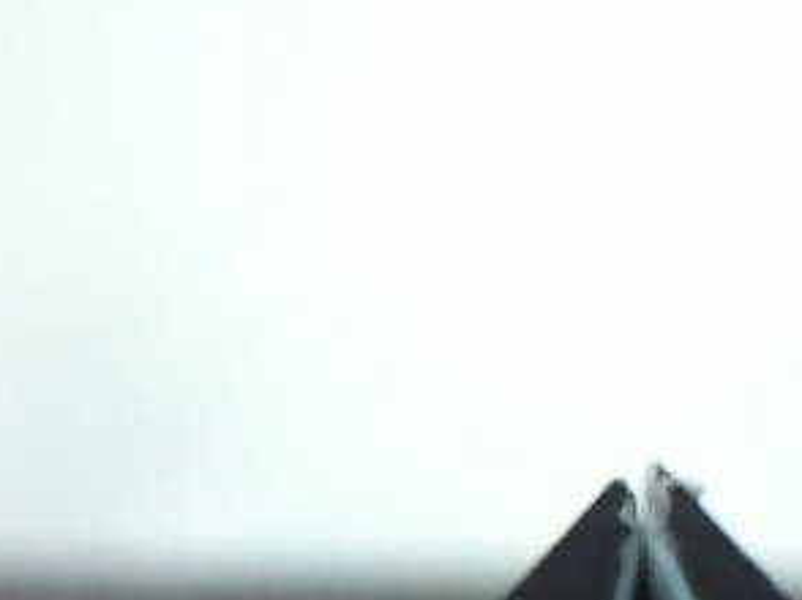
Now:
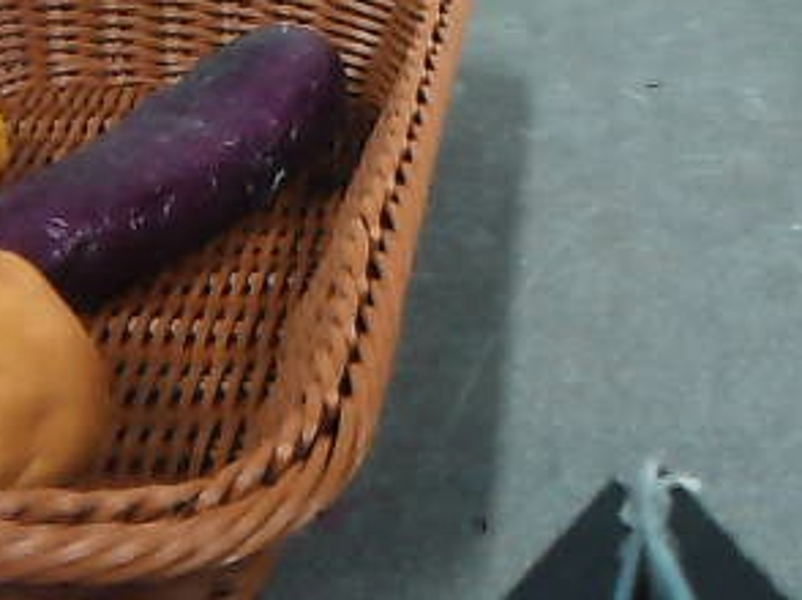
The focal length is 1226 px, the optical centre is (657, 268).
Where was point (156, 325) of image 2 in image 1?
out of view
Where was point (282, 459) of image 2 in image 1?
out of view
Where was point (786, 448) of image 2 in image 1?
out of view
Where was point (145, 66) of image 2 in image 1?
out of view
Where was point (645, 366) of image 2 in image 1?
out of view
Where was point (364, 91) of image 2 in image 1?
out of view
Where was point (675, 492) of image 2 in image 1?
on the gripper
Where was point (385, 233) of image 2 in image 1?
out of view
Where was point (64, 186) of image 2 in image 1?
out of view
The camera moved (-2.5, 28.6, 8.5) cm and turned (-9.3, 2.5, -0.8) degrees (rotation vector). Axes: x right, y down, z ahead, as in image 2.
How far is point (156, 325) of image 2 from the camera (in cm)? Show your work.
Same point in image 1: out of view, so can't triangulate
Estimated depth: about 32.2 cm
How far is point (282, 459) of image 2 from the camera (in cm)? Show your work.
Same point in image 1: out of view, so can't triangulate
Estimated depth: about 21.2 cm
